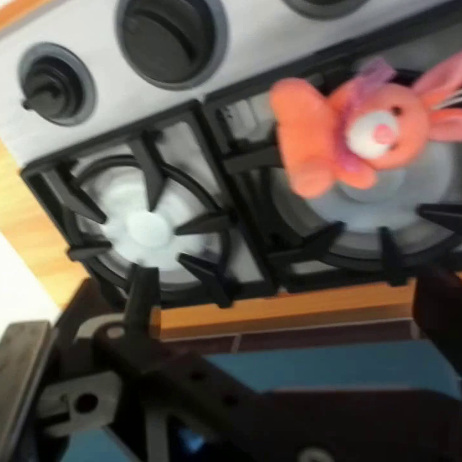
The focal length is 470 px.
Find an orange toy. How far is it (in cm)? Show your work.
Location: (359, 132)
Endpoints: (278, 143), (450, 108)
Apparent size = √((450 - 278)² + (143 - 108)²) = 176 px
True size ≈ 7.2 cm
Depth = focal length × true size / apparent size = 470 × 7.2 / 176 = 19.2 cm
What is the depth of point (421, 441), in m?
0.079
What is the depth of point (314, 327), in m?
0.341
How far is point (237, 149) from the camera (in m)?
0.253
